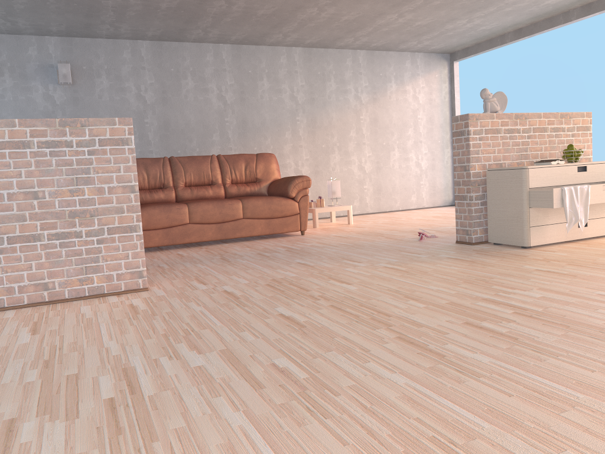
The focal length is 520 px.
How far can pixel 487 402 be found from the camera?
1423 mm

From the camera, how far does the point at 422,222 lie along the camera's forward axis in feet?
20.8

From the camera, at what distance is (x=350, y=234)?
5571 millimetres

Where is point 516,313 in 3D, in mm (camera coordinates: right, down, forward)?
(919, 370, 2255)

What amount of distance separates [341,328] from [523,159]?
9.79 ft

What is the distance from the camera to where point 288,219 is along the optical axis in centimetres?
566

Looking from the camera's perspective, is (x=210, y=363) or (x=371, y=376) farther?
(x=210, y=363)

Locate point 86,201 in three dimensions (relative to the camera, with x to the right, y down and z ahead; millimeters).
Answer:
(-1265, -151, 3068)

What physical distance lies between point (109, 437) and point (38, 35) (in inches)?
240

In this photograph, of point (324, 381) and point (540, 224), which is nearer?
point (324, 381)

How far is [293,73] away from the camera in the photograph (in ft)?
24.4

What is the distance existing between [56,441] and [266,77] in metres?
6.48

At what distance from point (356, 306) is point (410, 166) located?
6.14 meters

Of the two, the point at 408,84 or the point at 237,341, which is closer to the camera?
the point at 237,341

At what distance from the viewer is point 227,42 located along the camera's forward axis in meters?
6.96

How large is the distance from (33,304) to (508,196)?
3.33 m

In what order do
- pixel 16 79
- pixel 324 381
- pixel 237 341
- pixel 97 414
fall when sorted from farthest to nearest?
pixel 16 79, pixel 237 341, pixel 324 381, pixel 97 414

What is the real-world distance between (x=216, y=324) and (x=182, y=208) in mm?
2991

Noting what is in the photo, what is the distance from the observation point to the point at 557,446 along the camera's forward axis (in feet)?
3.88

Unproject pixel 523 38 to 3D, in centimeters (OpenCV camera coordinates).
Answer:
(302, -258, 716)

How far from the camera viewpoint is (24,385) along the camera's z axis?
177 centimetres

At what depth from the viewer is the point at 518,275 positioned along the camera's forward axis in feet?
9.89

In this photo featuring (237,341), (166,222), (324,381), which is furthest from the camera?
(166,222)
